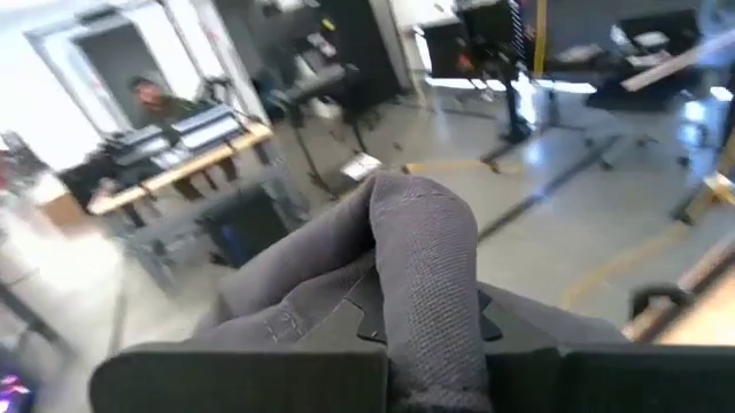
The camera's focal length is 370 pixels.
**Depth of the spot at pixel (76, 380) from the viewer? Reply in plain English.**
Close to 2.66 m.

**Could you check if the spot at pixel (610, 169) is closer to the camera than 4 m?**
Yes

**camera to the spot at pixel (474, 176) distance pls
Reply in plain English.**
It's about 3.19 m away.

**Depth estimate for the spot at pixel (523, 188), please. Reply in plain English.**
The spot at pixel (523, 188) sits about 2.80 m away.

